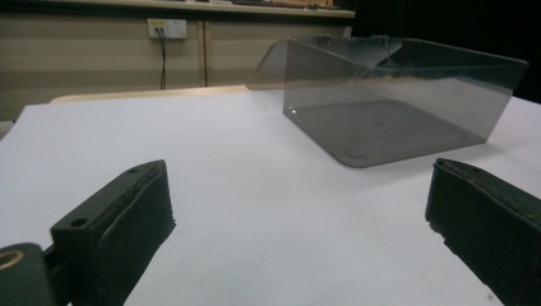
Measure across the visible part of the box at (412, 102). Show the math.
Actual span ~ 25.7 cm
Edge pixels: (283, 102), (507, 102)
Span in the image = 507 - 283 = 224 px
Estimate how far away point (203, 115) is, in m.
0.355
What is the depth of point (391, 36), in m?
1.408
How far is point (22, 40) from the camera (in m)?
1.090
